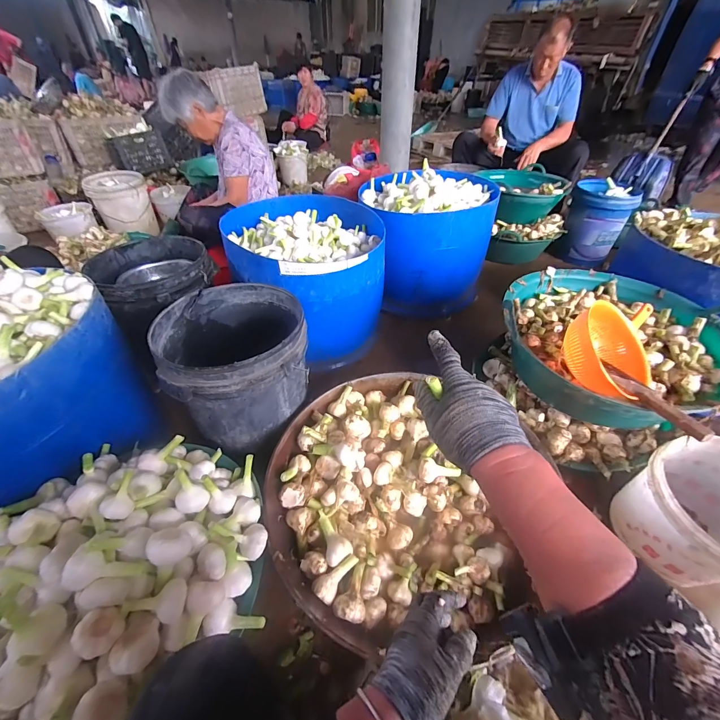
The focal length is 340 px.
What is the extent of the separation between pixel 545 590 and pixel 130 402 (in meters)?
1.025

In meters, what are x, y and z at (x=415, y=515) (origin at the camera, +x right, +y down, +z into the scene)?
(0.128, 0.362, 0.783)

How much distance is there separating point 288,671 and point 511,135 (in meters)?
2.861

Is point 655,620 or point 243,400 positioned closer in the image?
point 655,620

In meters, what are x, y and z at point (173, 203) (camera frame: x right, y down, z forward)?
(-1.313, -1.101, 2.371)

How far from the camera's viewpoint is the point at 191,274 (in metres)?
1.043

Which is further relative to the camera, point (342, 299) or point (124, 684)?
point (342, 299)

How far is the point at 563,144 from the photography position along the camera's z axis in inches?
81.48

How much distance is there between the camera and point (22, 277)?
2.697ft

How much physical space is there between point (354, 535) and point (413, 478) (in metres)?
0.188

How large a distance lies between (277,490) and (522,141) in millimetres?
2588

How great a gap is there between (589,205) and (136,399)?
2241 mm

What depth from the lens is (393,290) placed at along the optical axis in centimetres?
139.7

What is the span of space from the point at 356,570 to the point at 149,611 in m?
0.357

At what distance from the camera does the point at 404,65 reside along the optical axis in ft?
5.264

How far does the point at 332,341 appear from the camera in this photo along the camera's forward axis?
1.218 metres

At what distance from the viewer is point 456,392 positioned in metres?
0.345

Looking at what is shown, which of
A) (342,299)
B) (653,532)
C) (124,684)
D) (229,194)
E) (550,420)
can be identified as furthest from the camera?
(229,194)

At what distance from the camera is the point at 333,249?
1.186 meters

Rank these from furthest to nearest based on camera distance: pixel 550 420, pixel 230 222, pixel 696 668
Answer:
pixel 230 222
pixel 550 420
pixel 696 668

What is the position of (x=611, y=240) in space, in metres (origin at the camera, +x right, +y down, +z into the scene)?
(1.333, -0.634, 1.785)

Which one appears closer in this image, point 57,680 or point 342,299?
point 57,680

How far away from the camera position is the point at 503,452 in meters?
0.303
